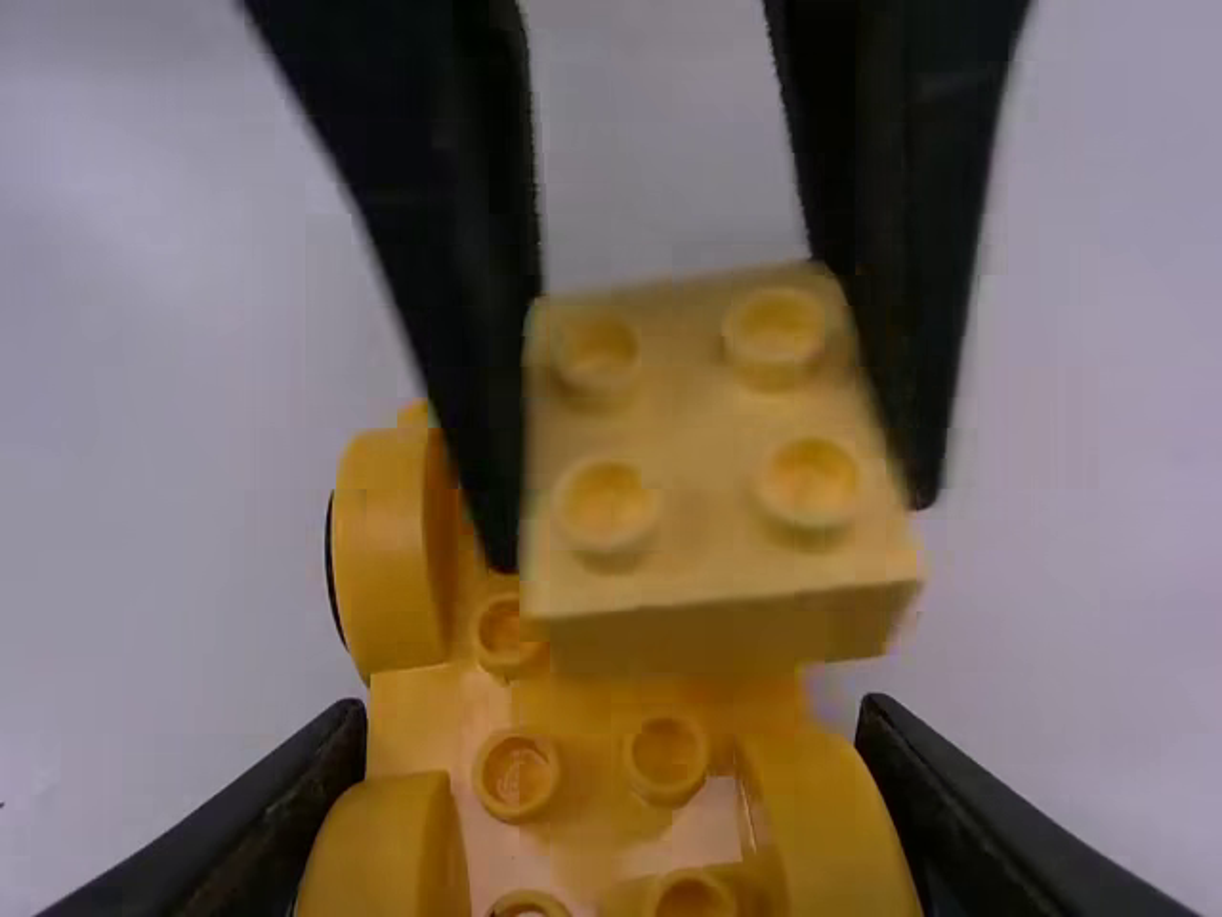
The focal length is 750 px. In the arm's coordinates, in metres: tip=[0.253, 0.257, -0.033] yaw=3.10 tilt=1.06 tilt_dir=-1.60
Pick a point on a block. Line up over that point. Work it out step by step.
Block: pixel (715, 516)
Spot straight below the gripper: (618, 742)
Gap right in the image ~ 0.010 m
Gap up in the image ~ 0.008 m
Image right, in the arm's axes = (cos(yaw), sin(yaw)) = (cos(3.10), sin(3.10)) = (-0.999, 0.042)
Image up, in the arm's axes = (-sin(yaw), cos(yaw)) = (-0.042, -0.999)
Move = gap right * image right + gap up * image up = 0.010 * (-0.999, 0.042) + 0.008 * (-0.042, -0.999) = (-0.010, -0.008) m
New position = tip + move = (0.253, 0.257) + (-0.010, -0.008) = (0.243, 0.249) m
Distance to move = sqrt((-0.010)**2 + (-0.008)**2) = 0.013 m
Lined up before the move (within 0.02 m)? 0.013 < 0.02, so yes
